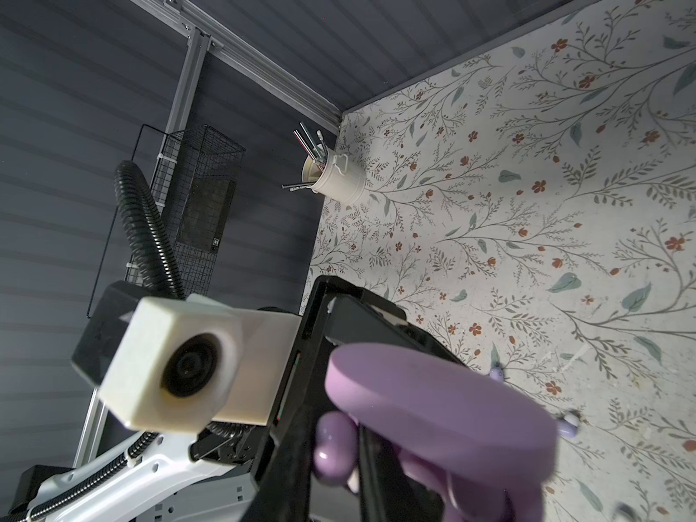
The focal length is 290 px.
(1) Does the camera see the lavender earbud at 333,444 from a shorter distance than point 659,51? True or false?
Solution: True
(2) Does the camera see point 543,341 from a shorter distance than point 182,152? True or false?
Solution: True
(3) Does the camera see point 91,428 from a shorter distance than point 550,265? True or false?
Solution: False
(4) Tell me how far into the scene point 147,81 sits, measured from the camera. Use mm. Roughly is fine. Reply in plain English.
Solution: The z-distance from the camera to point 147,81 is 556 mm.
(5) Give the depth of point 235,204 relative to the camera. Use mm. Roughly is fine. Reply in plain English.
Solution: Point 235,204 sits 693 mm from the camera.
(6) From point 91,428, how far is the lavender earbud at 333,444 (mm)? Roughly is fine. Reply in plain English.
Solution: Straight-line distance, point 91,428 to the lavender earbud at 333,444: 716 mm.
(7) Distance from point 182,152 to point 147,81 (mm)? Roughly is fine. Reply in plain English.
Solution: A straight line from point 147,81 to point 182,152 would be 133 mm long.
